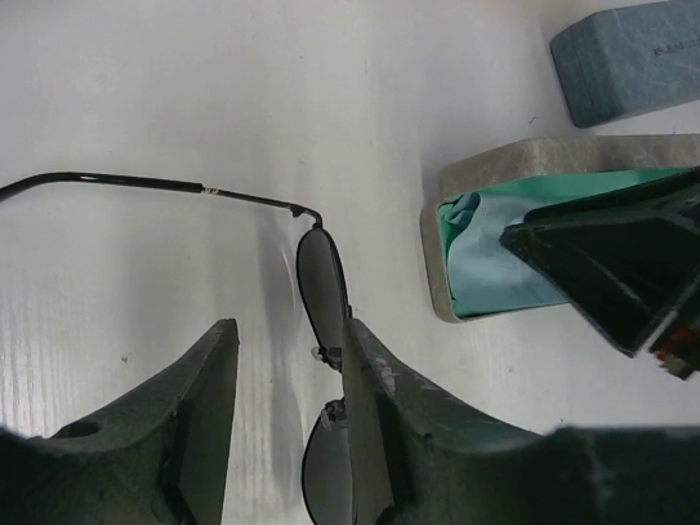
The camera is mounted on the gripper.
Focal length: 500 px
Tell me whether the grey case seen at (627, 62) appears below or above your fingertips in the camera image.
above
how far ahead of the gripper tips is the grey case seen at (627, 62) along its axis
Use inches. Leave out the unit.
8.3
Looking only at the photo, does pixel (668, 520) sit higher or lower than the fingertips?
lower
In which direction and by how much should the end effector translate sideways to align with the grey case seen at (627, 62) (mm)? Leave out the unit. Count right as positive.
211
